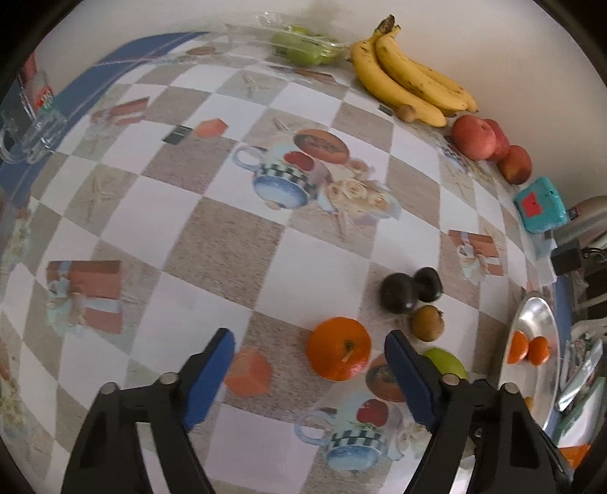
Input: the camera and the surface at (x=309, y=428) less than 7 centimetres apart?
Output: No.
Input: Assess if the surface at (x=378, y=173) is at a larger distance from the camera than the brown fruit at (x=428, y=323).
Output: Yes.
Input: The loose orange at (x=338, y=349) to the brown fruit at (x=428, y=323), how far? Don't use digits.
Output: Seven centimetres.
Input: Please tell me the depth of the surface at (x=432, y=336) as seen from the camera. Don't use digits.
Output: Fourteen centimetres.
Input: What's the camera depth reading for the loose orange at (x=338, y=349)? Don't use digits.
Output: Eleven centimetres.
Input: In this picture, how far from the camera is the surface at (x=233, y=161)? Don't use digits.
Output: Seventeen centimetres.
Input: please estimate depth for the surface at (x=494, y=190)
Don't use digits.
Output: Twenty-six centimetres.
